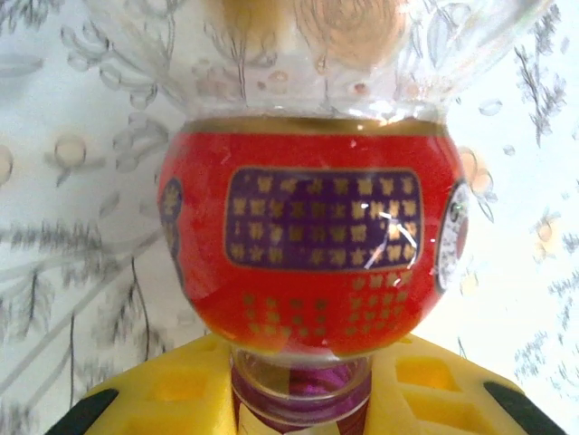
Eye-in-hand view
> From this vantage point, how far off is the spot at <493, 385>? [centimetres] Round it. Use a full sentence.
The distance between the lens and the spot at <493, 385> is 6 centimetres.
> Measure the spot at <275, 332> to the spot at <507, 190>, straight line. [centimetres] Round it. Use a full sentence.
In the real scene, the spot at <275, 332> and the spot at <507, 190> are separated by 11 centimetres, point to point.
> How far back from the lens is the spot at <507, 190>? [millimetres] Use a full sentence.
Measured from the camera, the spot at <507, 190> is 129 millimetres away.
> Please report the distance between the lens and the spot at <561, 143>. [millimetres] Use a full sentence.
From the lens, the spot at <561, 143> is about 135 millimetres away.
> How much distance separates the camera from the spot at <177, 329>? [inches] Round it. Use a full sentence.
Looking through the camera, the spot at <177, 329> is about 4 inches away.
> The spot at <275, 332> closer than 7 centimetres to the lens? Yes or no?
Yes
